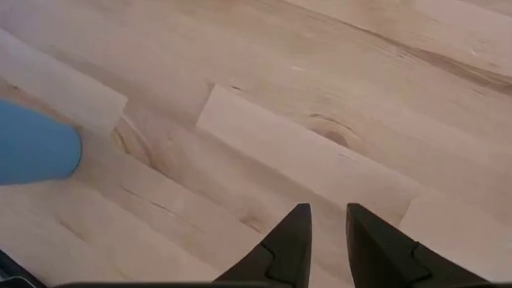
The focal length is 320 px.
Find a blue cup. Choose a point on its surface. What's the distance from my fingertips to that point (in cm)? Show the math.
Where the fingertips would meet: at (333, 214), depth ≈ 10.9 cm
Blue cup: at (37, 144), depth ≈ 26.3 cm
Forward = object depth − fingertip depth = 26.3 − 10.9 = 15.4 cm
Right of the fingertips ≈ -23.4 cm
Down from the fingertips ≈ -3.2 cm
Distance = √(forward² + right² + down²) = √(15.4² + (-23.4)² + (-3.2)²) = 28.2 cm
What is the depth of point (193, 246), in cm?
26.8
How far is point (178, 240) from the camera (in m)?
0.272
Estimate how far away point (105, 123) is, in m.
0.305
